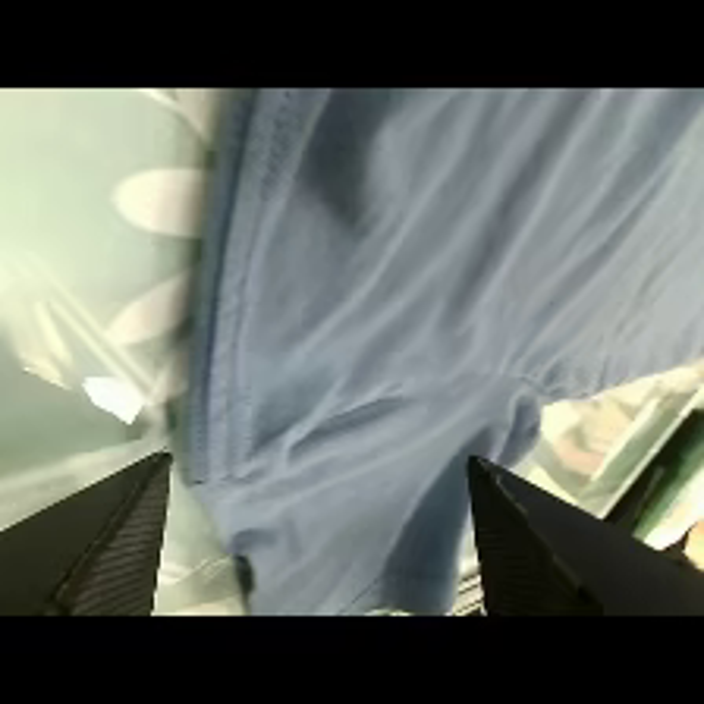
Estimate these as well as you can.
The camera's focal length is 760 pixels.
Q1. Camera-wise, the surface at 495,171 or the surface at 259,300, which is closer? Answer in JSON.
A1. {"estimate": "surface at 259,300"}

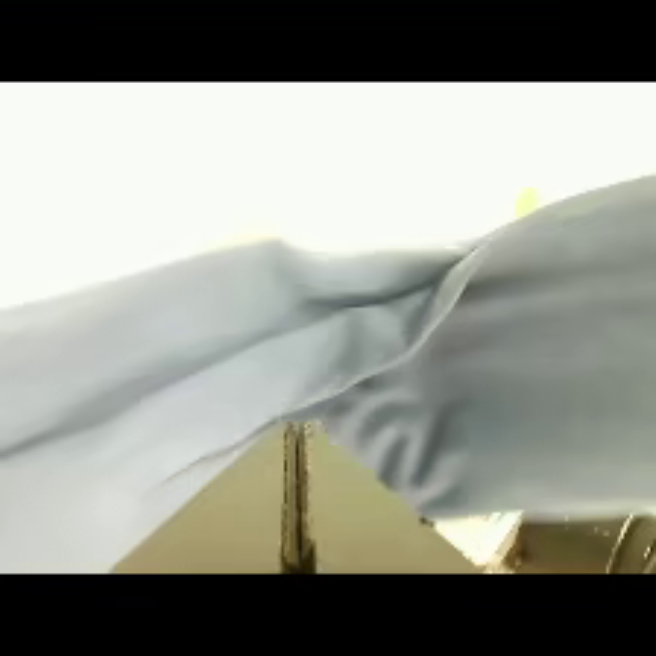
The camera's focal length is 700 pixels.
Q2. Camera-wise, the surface at 294,215 or the surface at 426,191, which is closer? Answer in JSON.
A2. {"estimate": "surface at 294,215"}

